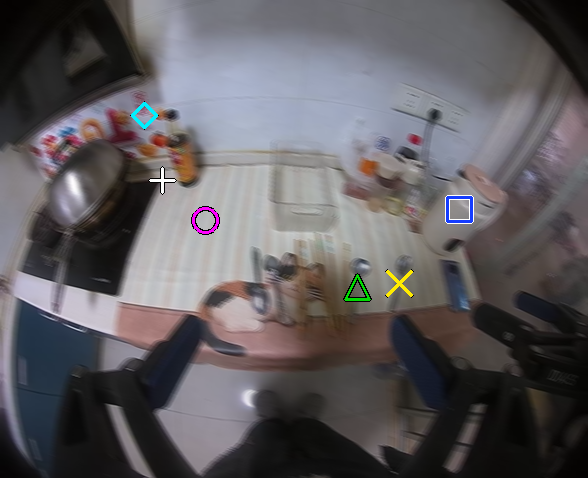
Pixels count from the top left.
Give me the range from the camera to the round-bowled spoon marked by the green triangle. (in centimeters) That's 50.7 centimetres.
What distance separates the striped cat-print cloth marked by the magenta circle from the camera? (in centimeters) The depth is 56.3 centimetres.
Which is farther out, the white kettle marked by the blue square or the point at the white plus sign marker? The farther one is the point at the white plus sign marker.
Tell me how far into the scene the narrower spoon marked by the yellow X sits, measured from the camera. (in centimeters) That's 51.8 centimetres.
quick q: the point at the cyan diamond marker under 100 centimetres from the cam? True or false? true
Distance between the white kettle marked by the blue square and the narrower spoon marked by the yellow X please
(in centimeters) About 24.6 centimetres.
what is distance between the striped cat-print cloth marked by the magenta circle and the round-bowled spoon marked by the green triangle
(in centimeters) 41.8 centimetres or so.
